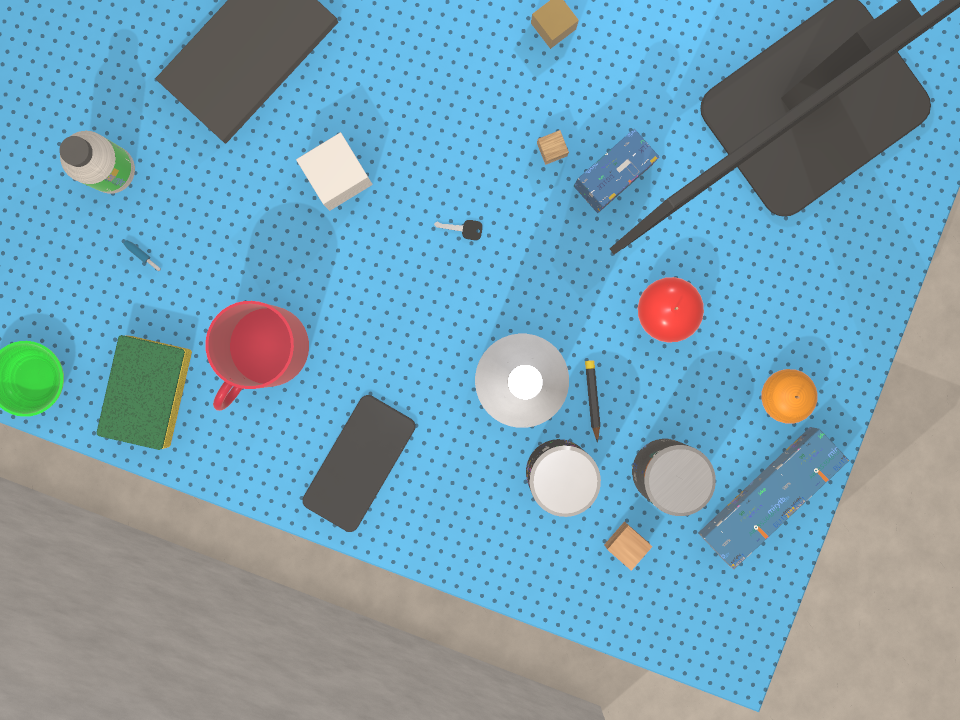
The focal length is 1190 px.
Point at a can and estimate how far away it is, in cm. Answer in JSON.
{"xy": [563, 478], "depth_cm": 123.6}
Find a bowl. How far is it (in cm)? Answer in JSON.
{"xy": [29, 378], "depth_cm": 134.2}
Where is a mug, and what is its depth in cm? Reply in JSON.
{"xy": [254, 348], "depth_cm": 134.2}
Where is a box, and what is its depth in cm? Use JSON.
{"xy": [616, 170], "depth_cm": 128.6}
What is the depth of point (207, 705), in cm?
150.7
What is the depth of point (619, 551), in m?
1.31
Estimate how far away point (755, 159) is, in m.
1.34
